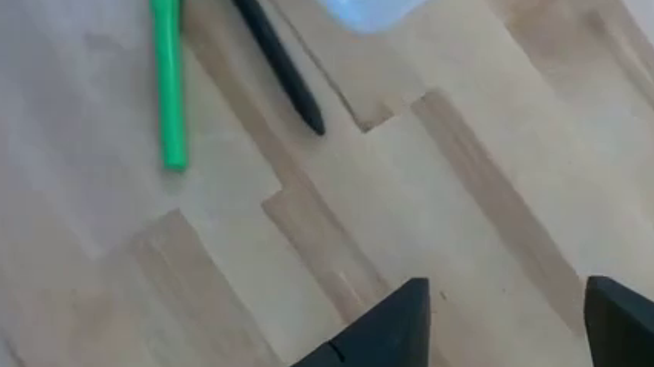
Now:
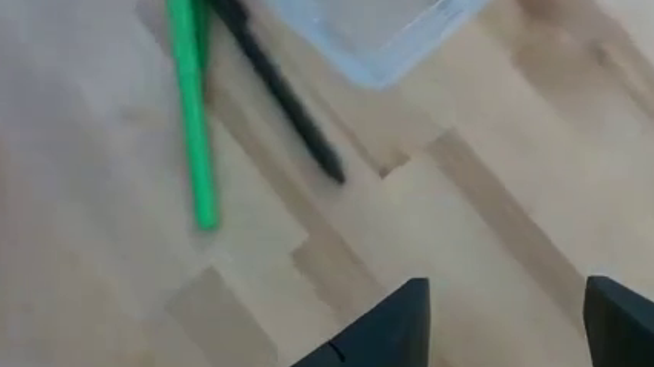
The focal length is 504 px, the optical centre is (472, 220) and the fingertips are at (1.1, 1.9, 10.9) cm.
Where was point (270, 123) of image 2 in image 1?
[249, 65]
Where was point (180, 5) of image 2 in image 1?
out of view
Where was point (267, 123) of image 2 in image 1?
[246, 64]
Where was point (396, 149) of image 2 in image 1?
[381, 104]
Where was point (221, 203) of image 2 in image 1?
[191, 143]
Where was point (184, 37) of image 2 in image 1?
out of view
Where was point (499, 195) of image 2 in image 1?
[483, 163]
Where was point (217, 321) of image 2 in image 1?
[180, 268]
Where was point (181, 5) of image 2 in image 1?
out of view
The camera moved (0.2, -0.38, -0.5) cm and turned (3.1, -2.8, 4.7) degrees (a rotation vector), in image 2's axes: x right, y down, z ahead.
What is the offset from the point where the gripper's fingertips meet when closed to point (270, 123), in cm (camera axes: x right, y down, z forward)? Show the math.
In image 1: (249, 65)
Lens distortion: small
Without the rotation = (249, 65) rotated by (-3.1, 2.8, -4.7) degrees = (270, 114)
Disparity in y = 114 - 123 = -9 px, too small to triangulate
Depth by eye ~ 24.9 cm
Right of the camera = (x - centre x) * depth / focal length = (270 - 472) * 24.9 / 504 = -10.0 cm
Down from the camera = (y - centre y) * depth / focal length = (123 - 220) * 24.9 / 504 = -4.8 cm
From the fingertips = (right, down, depth) - fingertips = (-10.0, -4.8, 24.9) - (1.1, 1.9, 10.9) = (-11.1, -6.7, 14.0) cm
Would closing now pinch that exact spot? no
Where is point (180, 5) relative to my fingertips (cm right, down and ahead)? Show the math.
In image 1: out of view, so can't triangulate
Depth by eye ~ 24.7 cm
Right of the camera ~ -14.5 cm
Down from the camera ~ -10.7 cm
From the fingertips = (right, down, depth) - fingertips = (-14.5, -10.7, 24.7) - (1.1, 1.9, 10.9) = (-15.6, -12.6, 13.8) cm
Would closing now pinch that exact spot? no
